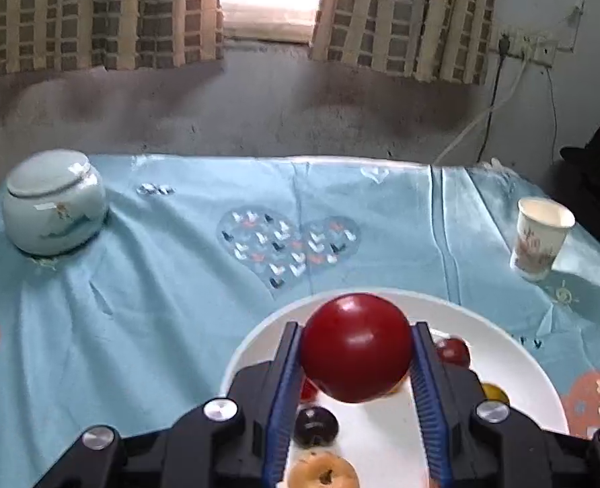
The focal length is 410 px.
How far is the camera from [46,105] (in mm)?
942

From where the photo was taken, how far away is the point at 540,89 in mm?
1073

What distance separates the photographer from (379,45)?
857 mm

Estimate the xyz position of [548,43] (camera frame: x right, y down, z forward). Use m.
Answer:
(0.749, -0.621, 0.995)

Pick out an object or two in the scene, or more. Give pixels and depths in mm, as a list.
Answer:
- pale lidded jar (53, 202): 388 mm
- blue cloth (139, 324): 352 mm
- paper cup (539, 238): 414 mm
- white plate (516, 371): 305 mm
- red fruit (356, 357): 102 mm

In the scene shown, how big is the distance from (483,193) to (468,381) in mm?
577

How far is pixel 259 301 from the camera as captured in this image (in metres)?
0.395

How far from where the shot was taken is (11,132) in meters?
0.960

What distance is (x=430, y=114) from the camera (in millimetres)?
1102

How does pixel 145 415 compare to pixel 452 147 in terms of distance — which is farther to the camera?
pixel 452 147

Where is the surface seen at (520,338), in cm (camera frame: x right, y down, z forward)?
(21.8, 9.7, 36.4)

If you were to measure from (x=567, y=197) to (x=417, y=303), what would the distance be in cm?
118.2

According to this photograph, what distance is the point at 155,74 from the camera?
37.81 inches

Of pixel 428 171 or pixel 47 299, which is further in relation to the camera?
pixel 428 171

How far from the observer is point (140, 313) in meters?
0.364

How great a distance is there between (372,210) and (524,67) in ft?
2.959

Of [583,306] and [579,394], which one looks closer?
[579,394]

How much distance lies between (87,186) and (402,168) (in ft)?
1.520
